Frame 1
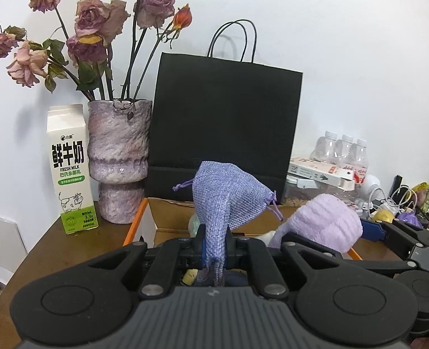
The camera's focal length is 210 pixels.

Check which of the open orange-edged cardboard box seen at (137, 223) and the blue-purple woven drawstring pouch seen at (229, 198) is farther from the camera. The open orange-edged cardboard box.
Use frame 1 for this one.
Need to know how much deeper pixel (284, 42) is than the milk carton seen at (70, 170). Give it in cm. 10.4 cm.
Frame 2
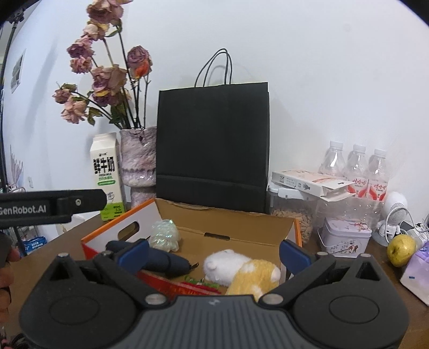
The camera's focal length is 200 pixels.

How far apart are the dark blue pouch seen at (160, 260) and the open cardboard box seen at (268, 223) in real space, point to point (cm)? 22.8 cm.
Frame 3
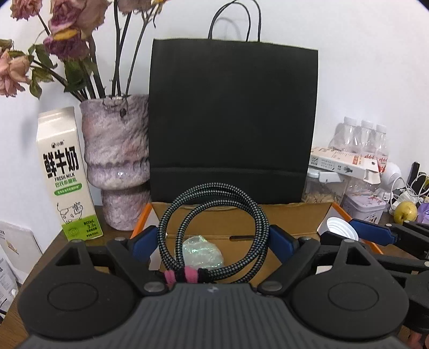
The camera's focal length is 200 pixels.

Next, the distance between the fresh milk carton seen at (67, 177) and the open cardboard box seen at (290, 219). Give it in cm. 38.0 cm.
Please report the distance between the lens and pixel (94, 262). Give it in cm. 8.1 cm.
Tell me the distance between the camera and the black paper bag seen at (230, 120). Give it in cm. 27.8 cm.
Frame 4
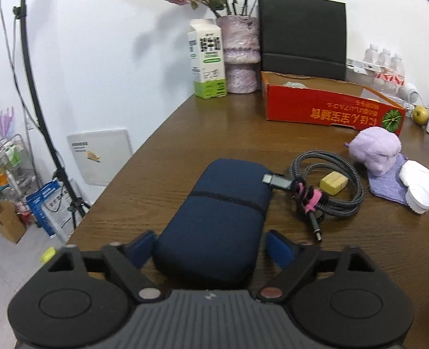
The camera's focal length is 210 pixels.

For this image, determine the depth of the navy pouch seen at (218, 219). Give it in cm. 14.8 cm.
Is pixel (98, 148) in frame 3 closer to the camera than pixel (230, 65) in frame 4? Yep.
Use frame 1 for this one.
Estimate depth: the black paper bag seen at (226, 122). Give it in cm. 34.4 cm.
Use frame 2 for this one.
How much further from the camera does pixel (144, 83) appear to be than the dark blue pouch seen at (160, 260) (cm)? 26.9 cm.
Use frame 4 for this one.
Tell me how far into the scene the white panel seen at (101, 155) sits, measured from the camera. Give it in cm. 94.3 cm.
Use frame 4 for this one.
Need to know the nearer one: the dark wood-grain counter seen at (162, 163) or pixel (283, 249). Pixel (283, 249).
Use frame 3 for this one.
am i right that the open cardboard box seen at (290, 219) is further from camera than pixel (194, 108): Yep.
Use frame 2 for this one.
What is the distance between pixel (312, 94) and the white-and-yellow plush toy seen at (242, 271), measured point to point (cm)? 41.2 cm.
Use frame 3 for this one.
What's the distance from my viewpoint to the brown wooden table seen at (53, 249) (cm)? 26.4 cm.
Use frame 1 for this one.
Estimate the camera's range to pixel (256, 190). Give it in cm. 17.6 cm.
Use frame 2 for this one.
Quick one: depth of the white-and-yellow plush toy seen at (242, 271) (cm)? 25.3 cm.
